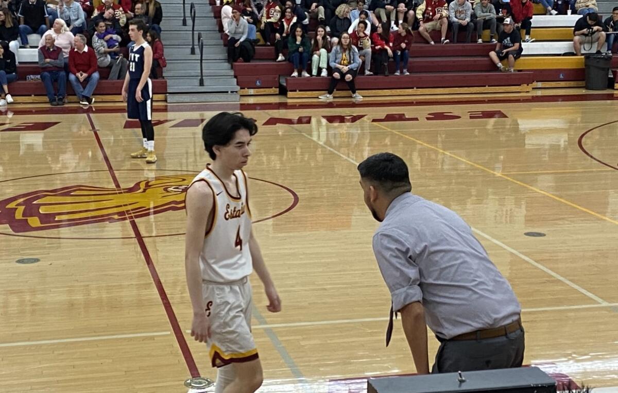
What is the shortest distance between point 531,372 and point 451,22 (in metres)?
19.7

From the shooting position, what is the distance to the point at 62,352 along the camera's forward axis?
5.21 m

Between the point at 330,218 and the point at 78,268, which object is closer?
the point at 78,268

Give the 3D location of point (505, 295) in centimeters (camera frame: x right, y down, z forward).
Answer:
(76, 38, 329)

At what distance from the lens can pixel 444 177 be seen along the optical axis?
10.5 metres

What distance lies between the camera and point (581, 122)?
15.1 metres

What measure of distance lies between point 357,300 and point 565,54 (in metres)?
17.4

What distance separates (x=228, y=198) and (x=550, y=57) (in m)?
19.2

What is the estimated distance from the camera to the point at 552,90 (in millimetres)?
20703

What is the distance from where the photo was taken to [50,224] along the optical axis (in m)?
8.46

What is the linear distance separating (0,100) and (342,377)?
1476 cm

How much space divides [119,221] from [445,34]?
578 inches

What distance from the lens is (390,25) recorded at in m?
20.7

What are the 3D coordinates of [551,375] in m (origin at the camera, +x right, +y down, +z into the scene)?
(1.29, 0.95, 4.51)

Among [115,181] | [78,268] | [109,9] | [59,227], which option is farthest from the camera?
[109,9]

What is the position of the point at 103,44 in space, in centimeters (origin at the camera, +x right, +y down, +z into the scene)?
(-448, -331, 1850)

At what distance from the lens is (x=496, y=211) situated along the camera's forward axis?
29.1ft

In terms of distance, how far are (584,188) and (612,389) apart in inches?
243

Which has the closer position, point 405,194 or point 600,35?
point 405,194

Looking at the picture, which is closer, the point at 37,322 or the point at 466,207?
the point at 37,322

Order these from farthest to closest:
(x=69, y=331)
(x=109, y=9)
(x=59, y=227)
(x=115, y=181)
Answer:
(x=109, y=9) > (x=115, y=181) > (x=59, y=227) > (x=69, y=331)

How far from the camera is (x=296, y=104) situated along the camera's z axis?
1808cm

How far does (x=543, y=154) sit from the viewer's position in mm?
12164
